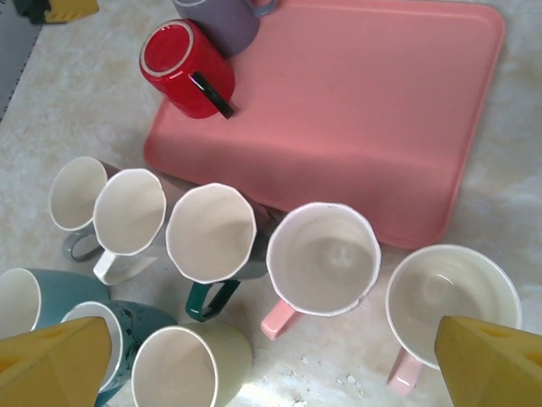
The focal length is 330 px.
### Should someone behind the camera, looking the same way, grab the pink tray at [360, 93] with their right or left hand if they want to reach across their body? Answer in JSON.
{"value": "left"}

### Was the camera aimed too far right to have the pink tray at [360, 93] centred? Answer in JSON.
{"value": "no"}

